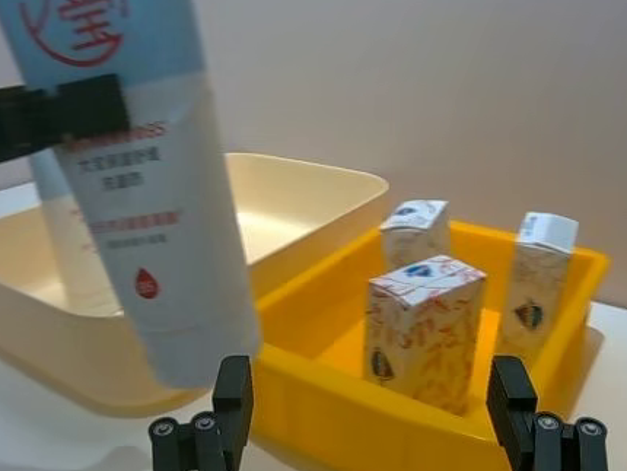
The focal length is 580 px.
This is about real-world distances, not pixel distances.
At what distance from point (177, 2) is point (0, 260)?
0.41m

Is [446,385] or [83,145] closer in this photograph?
[83,145]

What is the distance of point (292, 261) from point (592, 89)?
27.2cm

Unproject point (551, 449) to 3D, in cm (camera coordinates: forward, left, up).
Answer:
(13.6, -5.9, -5.3)

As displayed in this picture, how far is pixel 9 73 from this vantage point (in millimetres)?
810

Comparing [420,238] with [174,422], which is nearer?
[174,422]

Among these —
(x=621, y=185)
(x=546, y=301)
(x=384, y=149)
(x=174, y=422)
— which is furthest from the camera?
(x=384, y=149)

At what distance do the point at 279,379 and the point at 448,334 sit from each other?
98mm

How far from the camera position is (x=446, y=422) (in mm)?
252

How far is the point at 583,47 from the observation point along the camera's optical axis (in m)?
0.44

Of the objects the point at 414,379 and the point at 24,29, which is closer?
the point at 24,29

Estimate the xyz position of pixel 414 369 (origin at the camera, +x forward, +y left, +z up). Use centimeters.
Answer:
(31.2, -5.6, -7.4)

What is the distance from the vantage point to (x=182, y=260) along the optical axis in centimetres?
20.2

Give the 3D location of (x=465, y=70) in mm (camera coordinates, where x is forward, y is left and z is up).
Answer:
(502, -133, 144)

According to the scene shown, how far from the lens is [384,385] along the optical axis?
0.33 meters

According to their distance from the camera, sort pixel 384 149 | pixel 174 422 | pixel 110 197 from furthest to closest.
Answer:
pixel 384 149
pixel 110 197
pixel 174 422

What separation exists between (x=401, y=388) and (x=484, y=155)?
10.94 inches

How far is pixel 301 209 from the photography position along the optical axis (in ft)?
2.15

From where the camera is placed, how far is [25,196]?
80.2 cm

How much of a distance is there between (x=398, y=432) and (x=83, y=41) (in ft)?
0.70

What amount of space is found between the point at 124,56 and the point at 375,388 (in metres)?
0.19

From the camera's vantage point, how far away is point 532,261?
1.180ft

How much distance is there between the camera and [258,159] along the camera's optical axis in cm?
67.2
